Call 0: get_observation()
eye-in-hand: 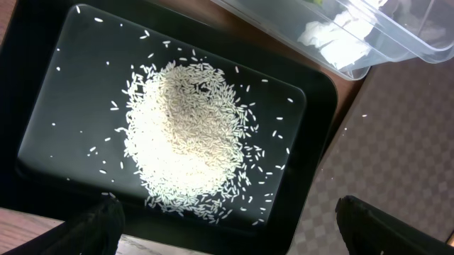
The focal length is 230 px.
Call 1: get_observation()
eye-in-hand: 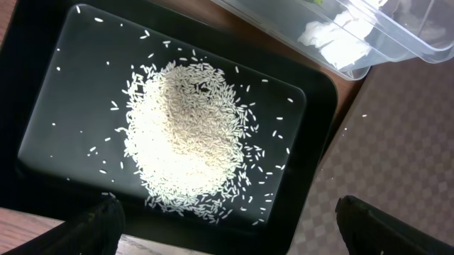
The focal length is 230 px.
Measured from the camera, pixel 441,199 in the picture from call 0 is 0.292 m away.
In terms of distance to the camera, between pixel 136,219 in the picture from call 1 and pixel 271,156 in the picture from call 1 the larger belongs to pixel 271,156 in the picture from call 1.
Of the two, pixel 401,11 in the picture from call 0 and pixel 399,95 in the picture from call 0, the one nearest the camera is pixel 401,11 in the picture from call 0.
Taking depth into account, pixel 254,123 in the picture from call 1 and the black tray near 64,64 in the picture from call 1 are 0.188 m apart.
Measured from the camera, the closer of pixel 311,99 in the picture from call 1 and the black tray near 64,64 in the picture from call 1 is the black tray near 64,64 in the picture from call 1.
